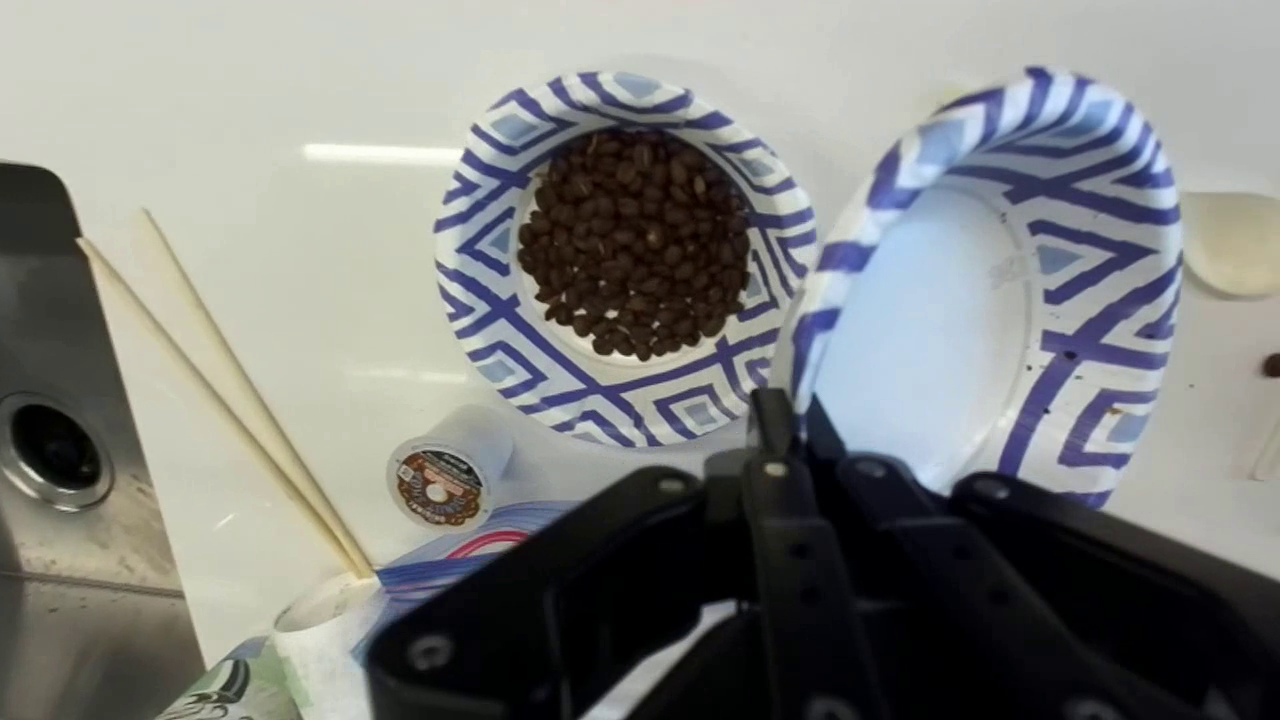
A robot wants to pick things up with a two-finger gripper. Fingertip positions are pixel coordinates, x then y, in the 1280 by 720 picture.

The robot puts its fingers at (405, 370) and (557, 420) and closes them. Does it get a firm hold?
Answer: No

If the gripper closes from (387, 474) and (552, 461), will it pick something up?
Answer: Yes

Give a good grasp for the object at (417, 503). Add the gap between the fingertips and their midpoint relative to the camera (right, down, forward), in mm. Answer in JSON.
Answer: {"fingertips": [[406, 418], [521, 493]], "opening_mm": 64, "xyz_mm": [-86, 44, 347]}

